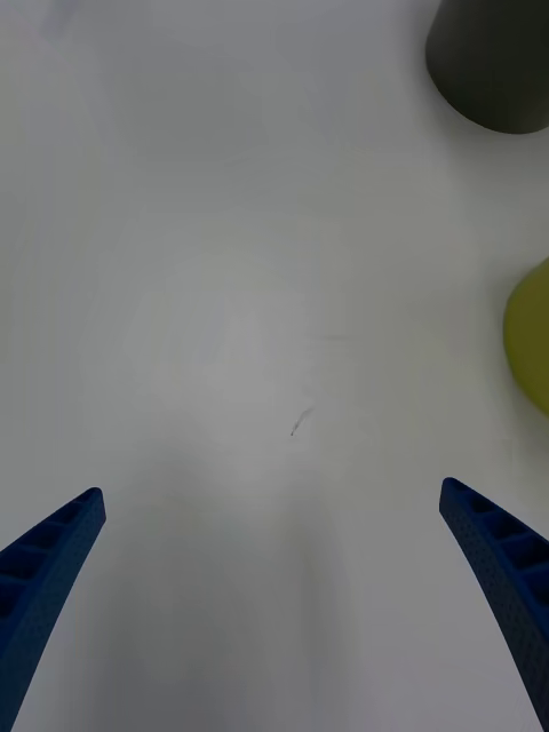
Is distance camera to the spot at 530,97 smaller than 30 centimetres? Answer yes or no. no
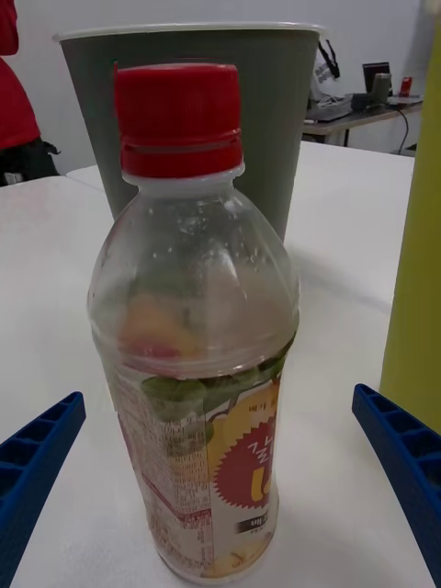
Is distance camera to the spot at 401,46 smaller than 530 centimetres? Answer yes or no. yes
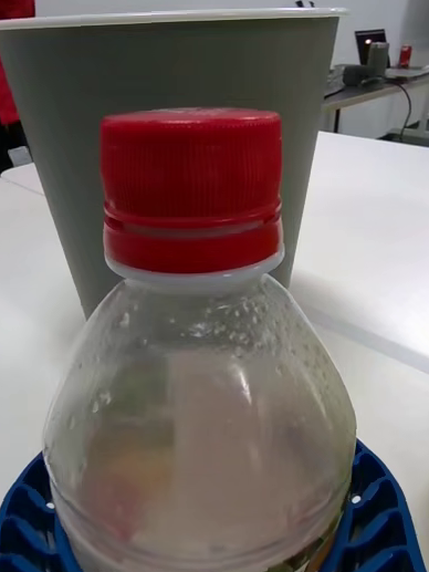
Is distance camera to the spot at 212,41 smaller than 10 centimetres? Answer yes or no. no
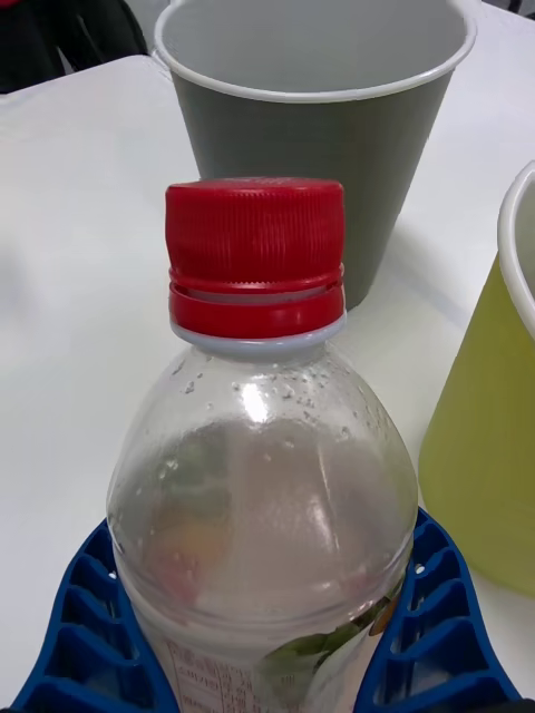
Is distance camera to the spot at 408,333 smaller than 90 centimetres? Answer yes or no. yes
